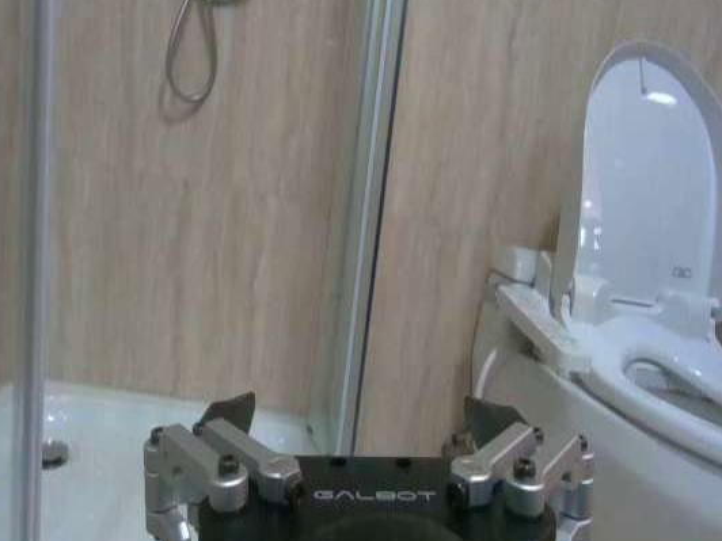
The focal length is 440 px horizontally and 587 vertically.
I want to know how far point (387, 388) is from point (29, 449). [centimetres] Number only.
92.2

What's the straight distance from point (695, 171) over to point (717, 331) in centimetres? Number only.
27.7

Please report the distance between the lens and point (179, 71). [centimetres] Number only.
108.8

what is distance of point (717, 331) to the camera
[centimetres] Number only.
104.3

What's the camera depth reading for point (299, 186) in centimetres? Number only.
116.2

